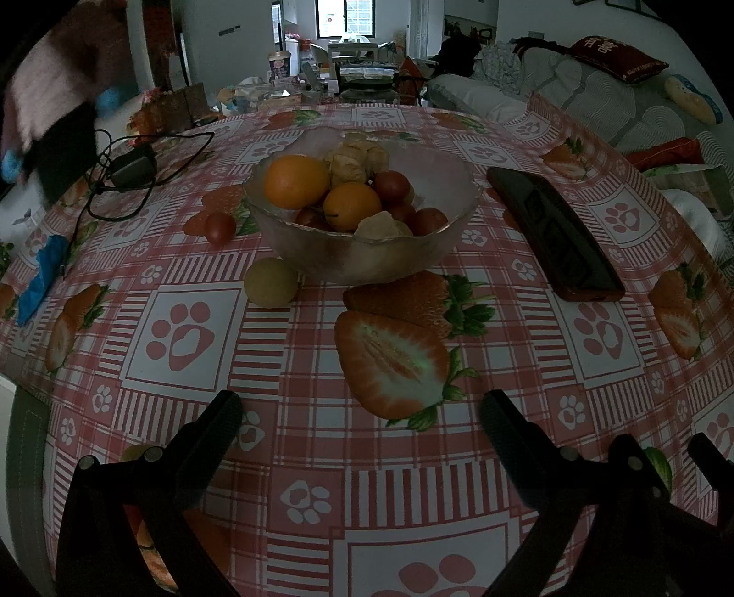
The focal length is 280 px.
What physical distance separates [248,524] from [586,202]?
0.38 metres

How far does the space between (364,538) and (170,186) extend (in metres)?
0.34

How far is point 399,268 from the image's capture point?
11.8cm

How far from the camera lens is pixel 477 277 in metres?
0.15

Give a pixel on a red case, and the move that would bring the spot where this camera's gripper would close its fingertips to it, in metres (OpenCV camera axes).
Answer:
(555, 232), offset (0.147, -0.095, 0.038)

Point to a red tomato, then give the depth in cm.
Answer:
[220,228], 15.8 cm

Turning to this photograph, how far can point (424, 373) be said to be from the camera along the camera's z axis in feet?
0.39

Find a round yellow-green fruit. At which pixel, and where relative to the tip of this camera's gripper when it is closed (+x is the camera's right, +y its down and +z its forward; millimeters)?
(271, 281), offset (-40, -49, -7)

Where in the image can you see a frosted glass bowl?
(321, 257)

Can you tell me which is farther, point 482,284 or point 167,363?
point 482,284

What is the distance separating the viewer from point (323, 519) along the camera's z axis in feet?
0.27

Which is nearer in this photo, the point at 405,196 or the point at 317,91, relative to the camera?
the point at 405,196

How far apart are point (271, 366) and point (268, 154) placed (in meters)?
0.24

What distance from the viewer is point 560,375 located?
0.375 feet

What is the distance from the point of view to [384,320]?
13.4 cm

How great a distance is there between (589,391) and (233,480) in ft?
0.57

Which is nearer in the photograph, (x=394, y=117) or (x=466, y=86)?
(x=394, y=117)

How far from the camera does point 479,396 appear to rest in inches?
4.37

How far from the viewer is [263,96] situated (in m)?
0.58

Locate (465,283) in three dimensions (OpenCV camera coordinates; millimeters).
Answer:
(58, -17, 148)

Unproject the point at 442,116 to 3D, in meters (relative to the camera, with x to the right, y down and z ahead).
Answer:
(0.128, -0.301, 0.343)
